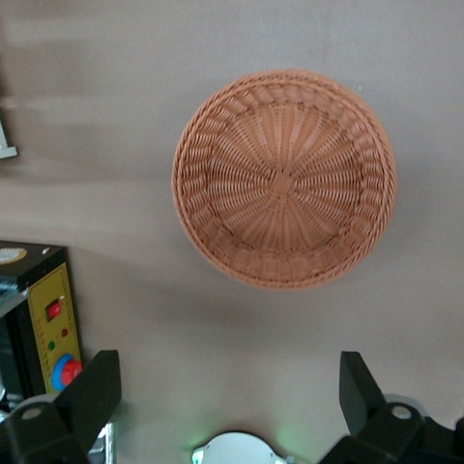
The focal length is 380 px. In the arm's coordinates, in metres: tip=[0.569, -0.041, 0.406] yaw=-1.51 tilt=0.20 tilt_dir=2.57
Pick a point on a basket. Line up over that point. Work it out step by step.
Basket: pixel (284, 168)
Where the gripper would land: (282, 185)
Error right in the picture: about 0.002 m
Error up in the picture: about 0.024 m
Picture right, in the arm's axes = (cos(yaw), sin(yaw)) = (cos(-1.51), sin(-1.51)) = (0.061, -0.998)
Picture up, in the arm's axes = (-sin(yaw), cos(yaw)) = (0.998, 0.061)
Move = error right * picture right + error up * picture up = 0.002 * (0.061, -0.998) + 0.024 * (0.998, 0.061) = (0.024, -0.001) m
Target = tip + move = (0.569, -0.041) + (0.024, -0.001) = (0.593, -0.042) m
Distance to move = sqrt(0.024^2 + (-0.001)^2) = 0.024 m
Lined up before moving (within 0.02 m)? 0.024 >= 0.02, so no
